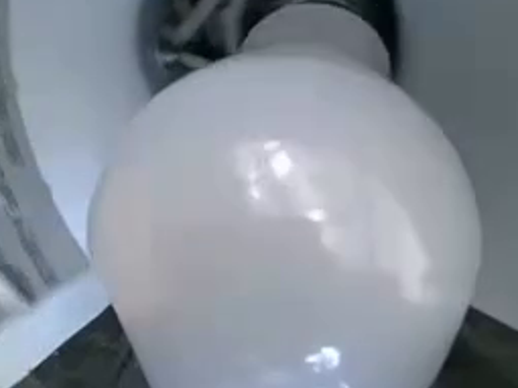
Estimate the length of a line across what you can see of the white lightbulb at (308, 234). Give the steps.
Actual span ≈ 4.4 cm
Edge pixels: (133, 346), (449, 146)
Span in pixels = √((449 − 133)² + (346 − 146)²) = 374 px
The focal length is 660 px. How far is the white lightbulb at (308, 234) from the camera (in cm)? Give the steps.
Depth = focal length × actual span / span in pixels = 660 × 4.4 / 374 = 7.8 cm
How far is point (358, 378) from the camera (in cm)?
7.4
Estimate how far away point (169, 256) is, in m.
0.07
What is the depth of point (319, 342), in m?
0.07
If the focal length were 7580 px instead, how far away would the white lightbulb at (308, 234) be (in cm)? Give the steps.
Depth = focal length × actual span / span in pixels = 7580 × 4.4 / 374 = 89.2 cm
